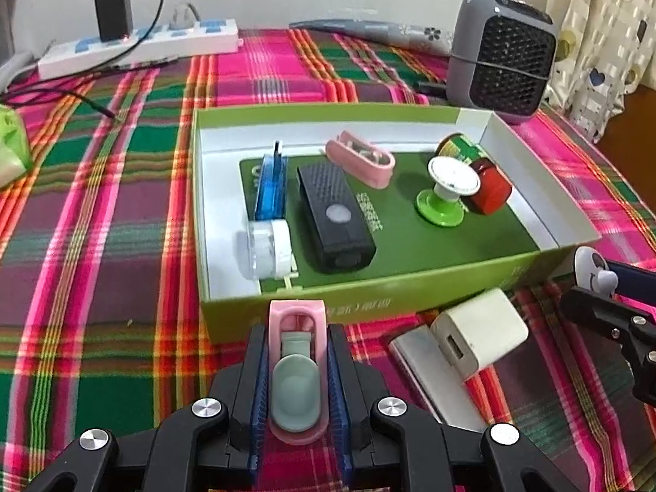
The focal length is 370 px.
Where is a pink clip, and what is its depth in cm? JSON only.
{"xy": [365, 162], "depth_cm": 22.4}
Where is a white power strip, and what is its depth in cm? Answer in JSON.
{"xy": [209, 37], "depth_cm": 36.9}
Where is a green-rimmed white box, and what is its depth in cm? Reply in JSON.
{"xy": [545, 208], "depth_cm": 22.4}
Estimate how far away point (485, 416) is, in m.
0.138
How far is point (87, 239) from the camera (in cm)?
19.0
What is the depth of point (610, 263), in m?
0.155
